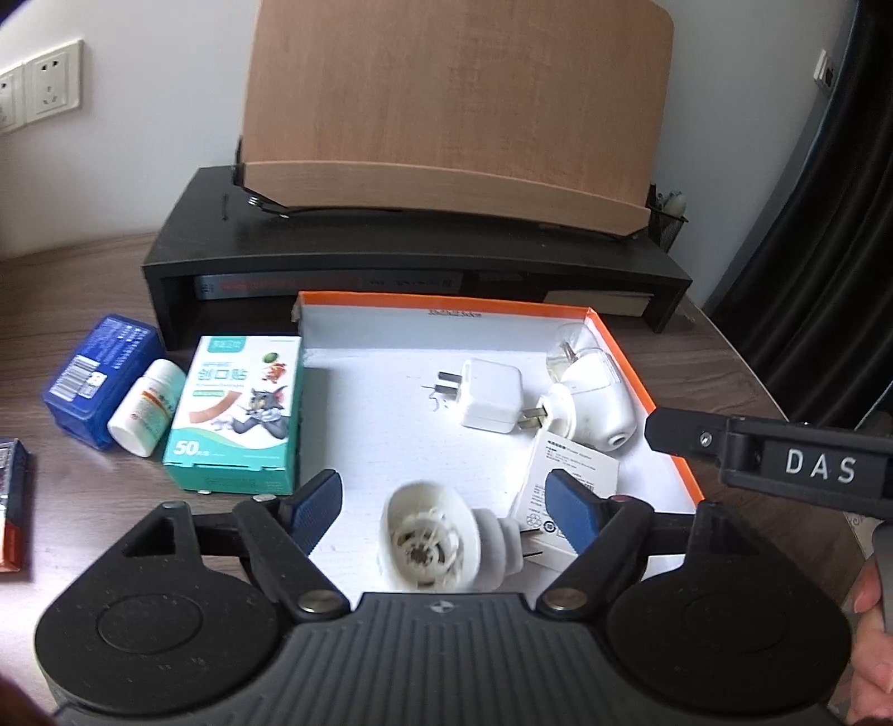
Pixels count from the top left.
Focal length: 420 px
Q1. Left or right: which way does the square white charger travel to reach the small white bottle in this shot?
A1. Left

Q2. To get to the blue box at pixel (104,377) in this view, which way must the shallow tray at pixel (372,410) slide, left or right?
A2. Left

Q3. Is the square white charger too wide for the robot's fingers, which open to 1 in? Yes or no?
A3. Yes

